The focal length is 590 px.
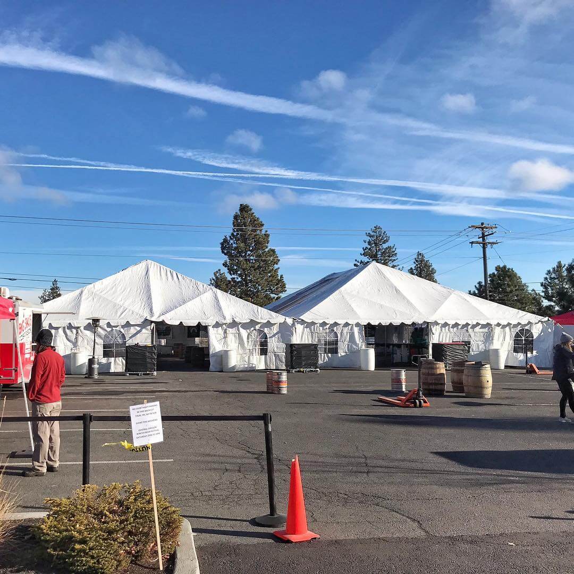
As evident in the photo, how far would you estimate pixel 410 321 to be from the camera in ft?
99.4

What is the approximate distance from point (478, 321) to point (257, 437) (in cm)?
2285

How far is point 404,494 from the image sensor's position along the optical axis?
7.09m

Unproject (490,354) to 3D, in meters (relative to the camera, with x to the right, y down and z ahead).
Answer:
(10.55, 3.51, 30.66)

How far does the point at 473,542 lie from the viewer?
5457 mm

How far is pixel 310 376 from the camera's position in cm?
2505

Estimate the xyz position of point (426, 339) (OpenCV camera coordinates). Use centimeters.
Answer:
(732, 275, 3105)

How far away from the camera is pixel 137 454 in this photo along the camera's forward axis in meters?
9.29

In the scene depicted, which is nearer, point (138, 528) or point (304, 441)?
point (138, 528)

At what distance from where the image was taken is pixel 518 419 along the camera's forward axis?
42.3 ft

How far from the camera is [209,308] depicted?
2866 cm

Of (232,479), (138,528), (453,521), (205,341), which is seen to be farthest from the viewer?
(205,341)

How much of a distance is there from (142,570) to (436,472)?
4626 mm

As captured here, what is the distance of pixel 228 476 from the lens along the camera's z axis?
789 cm

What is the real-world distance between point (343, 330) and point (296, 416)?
1747 centimetres

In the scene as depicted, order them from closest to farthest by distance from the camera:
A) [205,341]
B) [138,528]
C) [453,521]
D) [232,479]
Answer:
[138,528]
[453,521]
[232,479]
[205,341]

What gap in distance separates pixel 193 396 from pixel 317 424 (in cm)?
631

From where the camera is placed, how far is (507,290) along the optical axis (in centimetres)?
6119

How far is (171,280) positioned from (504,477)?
25086mm

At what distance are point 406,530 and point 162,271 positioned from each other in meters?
27.2

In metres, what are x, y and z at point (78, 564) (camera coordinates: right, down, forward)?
(-1.58, 2.11, 4.49)

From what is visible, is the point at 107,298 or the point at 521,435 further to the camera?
the point at 107,298

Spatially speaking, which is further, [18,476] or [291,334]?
[291,334]
